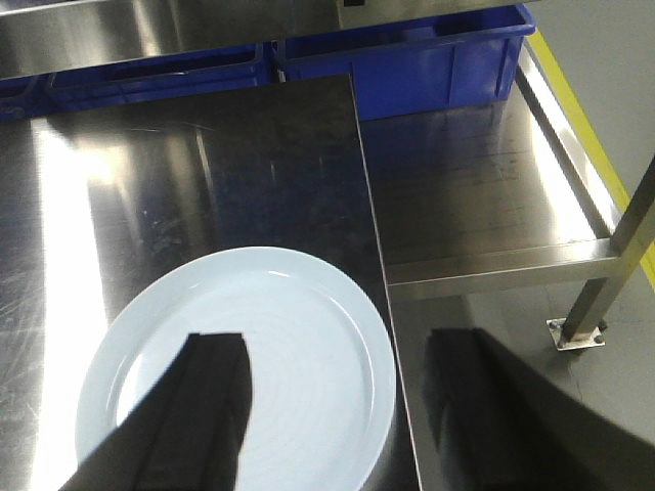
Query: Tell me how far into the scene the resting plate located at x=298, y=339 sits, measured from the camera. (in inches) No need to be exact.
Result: Around 13 inches.
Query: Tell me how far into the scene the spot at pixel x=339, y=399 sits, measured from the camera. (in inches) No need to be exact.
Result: Around 11 inches.
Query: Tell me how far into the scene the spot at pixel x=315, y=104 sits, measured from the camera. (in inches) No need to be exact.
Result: Around 19 inches.
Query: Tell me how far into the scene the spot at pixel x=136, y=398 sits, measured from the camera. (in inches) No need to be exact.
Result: Around 12 inches.
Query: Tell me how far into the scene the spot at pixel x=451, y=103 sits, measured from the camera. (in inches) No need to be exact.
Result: Around 43 inches.
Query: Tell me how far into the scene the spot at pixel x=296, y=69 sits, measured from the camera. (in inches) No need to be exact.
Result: Around 38 inches.
